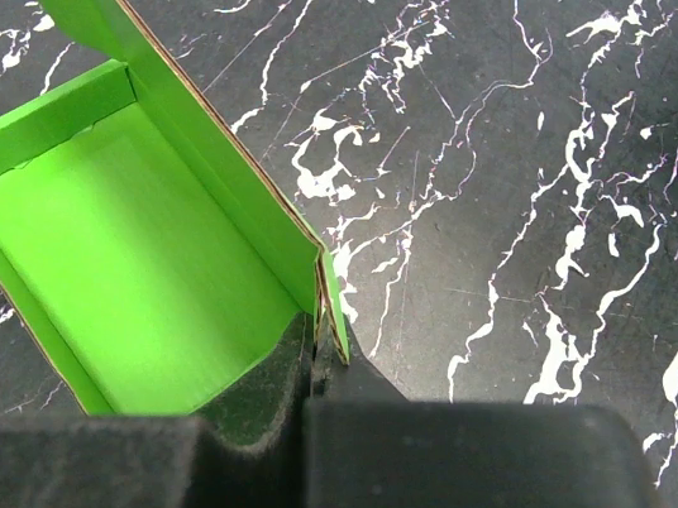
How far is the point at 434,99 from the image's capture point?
0.849 feet

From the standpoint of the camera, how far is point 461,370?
0.739 ft

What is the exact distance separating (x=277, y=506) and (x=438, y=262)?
192 mm

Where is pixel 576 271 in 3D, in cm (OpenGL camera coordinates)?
(10.8, -0.8, -24.8)

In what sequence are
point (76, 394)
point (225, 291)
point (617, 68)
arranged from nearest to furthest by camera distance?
point (76, 394)
point (225, 291)
point (617, 68)

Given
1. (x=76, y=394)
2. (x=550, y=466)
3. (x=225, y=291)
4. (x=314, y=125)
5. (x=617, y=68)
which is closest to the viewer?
(x=550, y=466)

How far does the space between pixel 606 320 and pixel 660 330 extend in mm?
28

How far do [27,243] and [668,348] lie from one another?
0.273 meters

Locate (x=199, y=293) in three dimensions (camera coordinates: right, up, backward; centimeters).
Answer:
(-5.3, -1.5, -20.8)

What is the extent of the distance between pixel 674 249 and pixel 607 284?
44mm

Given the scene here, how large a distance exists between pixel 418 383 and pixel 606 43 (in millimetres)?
209

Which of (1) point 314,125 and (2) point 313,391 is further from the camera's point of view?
(1) point 314,125

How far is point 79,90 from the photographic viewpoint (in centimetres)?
20.3

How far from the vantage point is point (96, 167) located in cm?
21.4

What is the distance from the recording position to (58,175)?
0.211 metres

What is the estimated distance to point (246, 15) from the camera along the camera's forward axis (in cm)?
25.2

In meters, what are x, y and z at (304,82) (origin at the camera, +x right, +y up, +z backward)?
(-0.016, 0.077, -0.248)

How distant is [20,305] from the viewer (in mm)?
190

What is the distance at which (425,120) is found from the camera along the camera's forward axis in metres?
0.255

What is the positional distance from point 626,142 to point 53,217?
264mm

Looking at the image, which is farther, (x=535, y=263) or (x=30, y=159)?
(x=535, y=263)

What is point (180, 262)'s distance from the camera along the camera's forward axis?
8.27 inches
